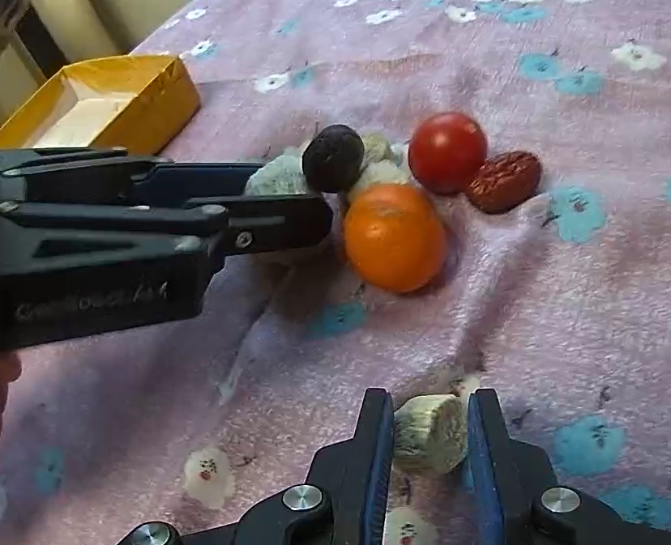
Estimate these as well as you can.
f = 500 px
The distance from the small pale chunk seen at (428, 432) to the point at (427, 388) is 0.022 metres.
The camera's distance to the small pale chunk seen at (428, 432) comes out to 0.116 metres.
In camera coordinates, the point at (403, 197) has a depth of 0.151 metres.
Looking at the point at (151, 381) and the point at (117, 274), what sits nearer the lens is the point at (117, 274).
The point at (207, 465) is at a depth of 0.143 metres.
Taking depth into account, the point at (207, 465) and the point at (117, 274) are 0.072 metres apart.
